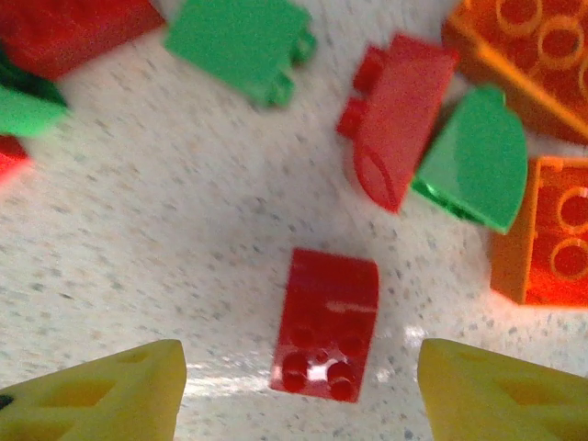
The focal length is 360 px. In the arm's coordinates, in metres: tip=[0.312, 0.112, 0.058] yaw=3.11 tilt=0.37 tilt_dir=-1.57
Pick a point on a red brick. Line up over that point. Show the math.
Red brick: pixel (326, 323)
Spot straight below the gripper: (301, 320)
Error right in the picture ≈ 0.008 m
Error up in the picture ≈ -0.001 m
Picture right, in the arm's axes = (cos(yaw), sin(yaw)) = (cos(3.11), sin(3.11)) = (-1.000, 0.032)
Picture up, in the arm's axes = (-sin(yaw), cos(yaw)) = (-0.032, -1.000)
Move = error right * picture right + error up * picture up = 0.008 * (-1.000, 0.032) + (-0.001) * (-0.032, -1.000) = (-0.008, 0.001) m
Goal = tip + move = (0.312, 0.112) + (-0.008, 0.001) = (0.304, 0.113) m
Length of the move = sqrt((-0.008)^2 + 0.001^2) = 0.008 m
Already lined up (within 0.02 m)? 0.008 < 0.02, so yes
